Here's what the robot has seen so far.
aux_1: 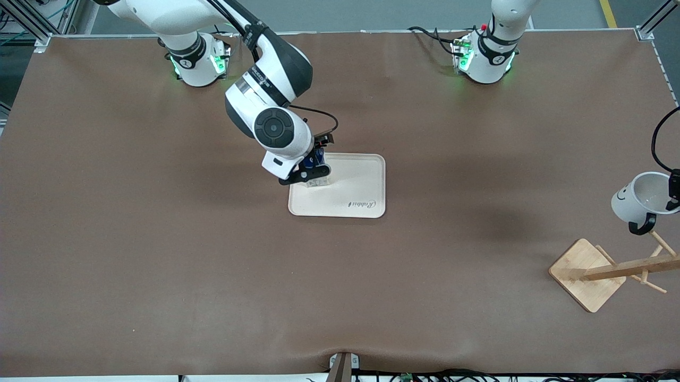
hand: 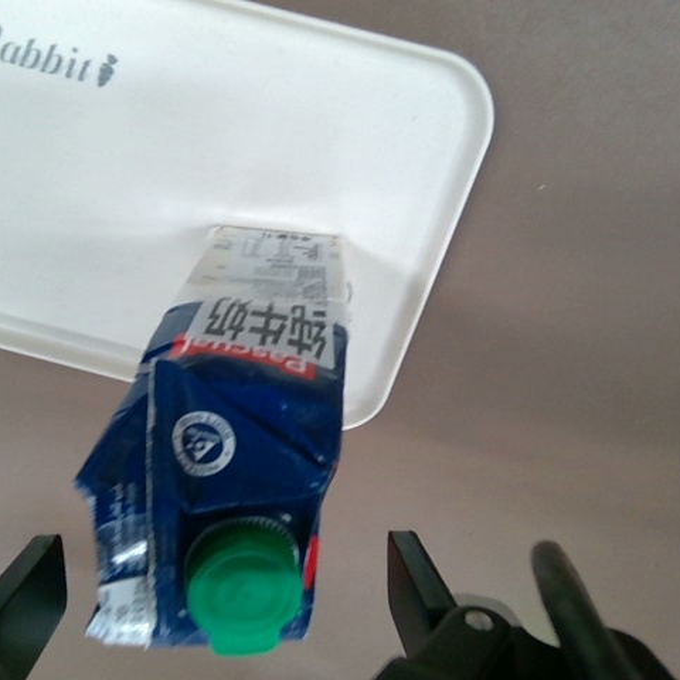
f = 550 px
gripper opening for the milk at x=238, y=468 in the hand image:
65 millimeters
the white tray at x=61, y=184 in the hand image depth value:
300 millimeters
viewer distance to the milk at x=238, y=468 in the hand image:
146 millimeters
